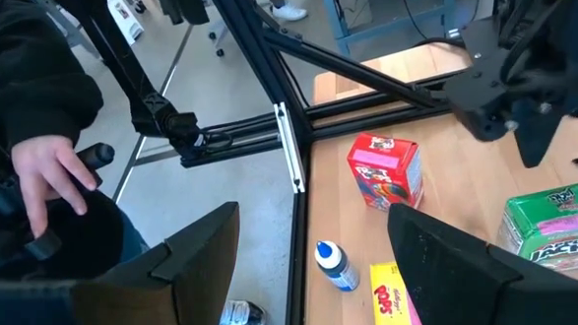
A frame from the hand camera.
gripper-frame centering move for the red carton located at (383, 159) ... right 10.0 cm / down 7.0 cm
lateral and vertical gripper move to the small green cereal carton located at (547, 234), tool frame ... right 20.8 cm / down 9.5 cm
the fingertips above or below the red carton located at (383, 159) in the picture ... below
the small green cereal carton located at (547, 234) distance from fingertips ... 26.4 cm
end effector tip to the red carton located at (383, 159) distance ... 27.8 cm
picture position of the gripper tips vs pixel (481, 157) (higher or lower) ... lower
